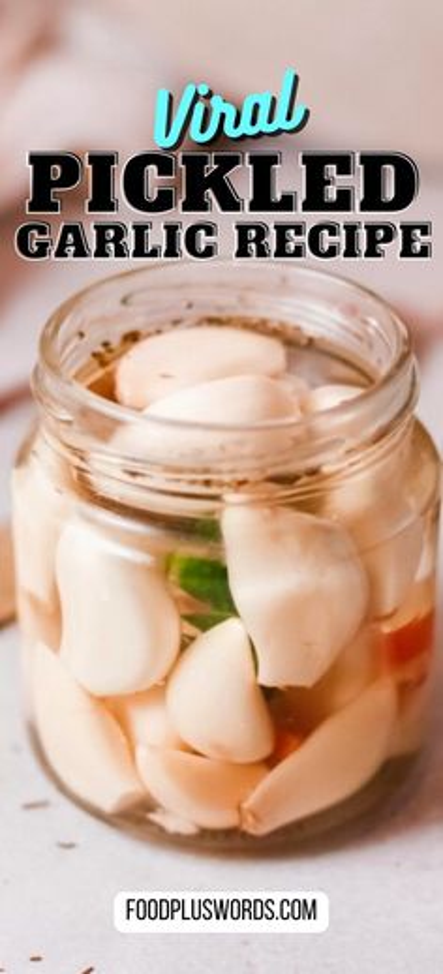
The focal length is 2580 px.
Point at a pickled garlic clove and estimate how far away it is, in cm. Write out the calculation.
Position in the image: (214, 411)
Opposite edges: (113, 441), (297, 408)
Span in the image = √((297 − 113)² + (441 − 408)²) = 187 px
Real span ≈ 3.1 cm
Depth = focal length × real span ÷ span in the image = 2580 × 3.1 ÷ 187 = 42.8 cm
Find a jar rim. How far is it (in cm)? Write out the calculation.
Position in the image: (338, 417)
Opposite edges: (42, 353), (413, 365)
Span in the image = √((413 − 42)² + (365 − 353)²) = 371 px
Real span ≈ 6.1 cm
Depth = focal length × real span ÷ span in the image = 2580 × 6.1 ÷ 371 = 42.4 cm
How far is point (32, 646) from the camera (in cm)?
44.4
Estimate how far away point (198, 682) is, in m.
0.416
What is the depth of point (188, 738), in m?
0.422
